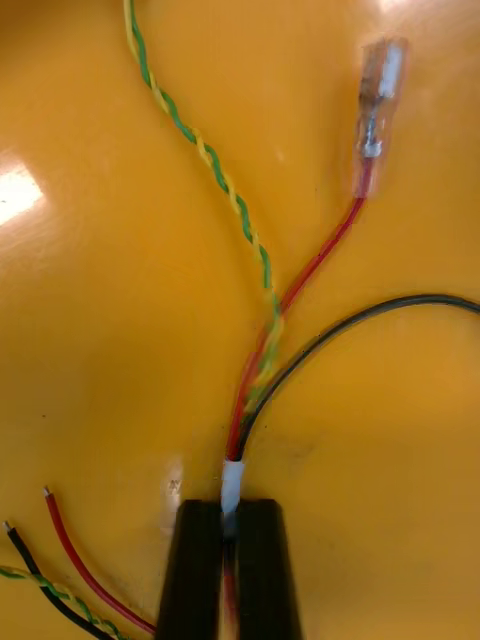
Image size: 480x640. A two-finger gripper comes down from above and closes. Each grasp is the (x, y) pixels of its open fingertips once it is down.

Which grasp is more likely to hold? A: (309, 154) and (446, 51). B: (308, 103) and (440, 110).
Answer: B

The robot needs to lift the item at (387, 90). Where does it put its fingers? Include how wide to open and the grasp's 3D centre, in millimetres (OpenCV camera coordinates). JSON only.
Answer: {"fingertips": [[296, 109], [454, 101]], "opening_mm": 28, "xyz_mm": [26, -38, 69]}

